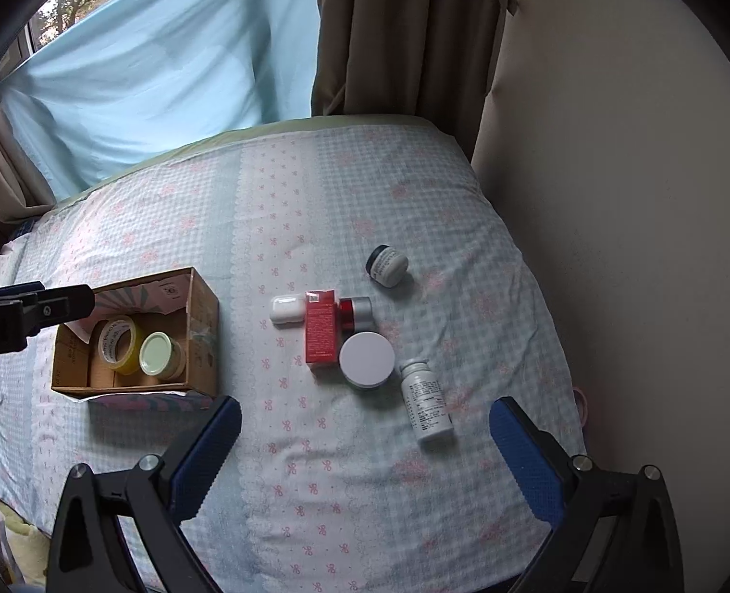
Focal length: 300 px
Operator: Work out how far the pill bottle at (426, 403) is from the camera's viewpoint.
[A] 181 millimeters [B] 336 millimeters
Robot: [B]
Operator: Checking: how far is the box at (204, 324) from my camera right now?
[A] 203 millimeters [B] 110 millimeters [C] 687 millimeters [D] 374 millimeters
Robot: [D]
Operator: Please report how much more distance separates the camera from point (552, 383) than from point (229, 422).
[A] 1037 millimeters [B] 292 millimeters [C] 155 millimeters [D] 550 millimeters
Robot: [B]
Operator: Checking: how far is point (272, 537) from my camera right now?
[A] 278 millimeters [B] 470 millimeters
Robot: [A]
